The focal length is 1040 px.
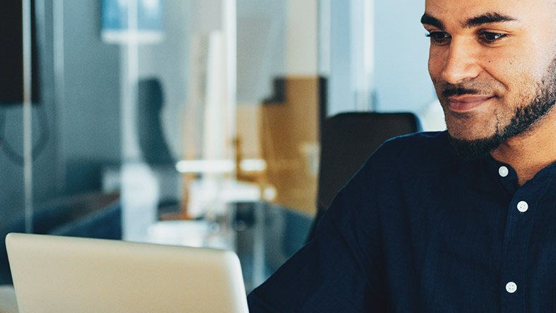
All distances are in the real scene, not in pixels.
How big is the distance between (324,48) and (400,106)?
0.62m

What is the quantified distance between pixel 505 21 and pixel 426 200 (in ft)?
0.97

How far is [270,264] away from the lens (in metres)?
5.12

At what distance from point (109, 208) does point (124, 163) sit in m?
0.22

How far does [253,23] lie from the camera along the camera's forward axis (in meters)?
5.07

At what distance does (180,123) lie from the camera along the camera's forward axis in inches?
196

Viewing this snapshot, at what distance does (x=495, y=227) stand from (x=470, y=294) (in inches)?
4.0

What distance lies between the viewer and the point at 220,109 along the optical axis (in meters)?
5.04

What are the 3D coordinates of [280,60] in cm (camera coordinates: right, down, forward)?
(2, -47, 513)

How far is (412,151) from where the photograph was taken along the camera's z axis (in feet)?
5.46

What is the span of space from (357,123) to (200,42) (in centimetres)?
236

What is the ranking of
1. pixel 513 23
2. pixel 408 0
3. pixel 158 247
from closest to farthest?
pixel 158 247, pixel 513 23, pixel 408 0

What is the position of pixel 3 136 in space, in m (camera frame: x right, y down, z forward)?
(-1.22, -0.08, 4.73)

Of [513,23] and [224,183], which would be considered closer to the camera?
[513,23]

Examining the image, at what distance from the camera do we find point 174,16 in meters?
4.96

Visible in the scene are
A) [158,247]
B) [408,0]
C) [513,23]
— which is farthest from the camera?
[408,0]

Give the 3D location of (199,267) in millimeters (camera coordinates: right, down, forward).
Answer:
(-64, 91, 862)

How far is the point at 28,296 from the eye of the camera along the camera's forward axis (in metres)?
1.05

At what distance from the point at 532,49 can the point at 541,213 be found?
0.76ft

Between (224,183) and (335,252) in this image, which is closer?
(335,252)

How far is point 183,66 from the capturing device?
196 inches

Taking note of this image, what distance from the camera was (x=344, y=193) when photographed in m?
1.68

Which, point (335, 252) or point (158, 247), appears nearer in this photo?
point (158, 247)
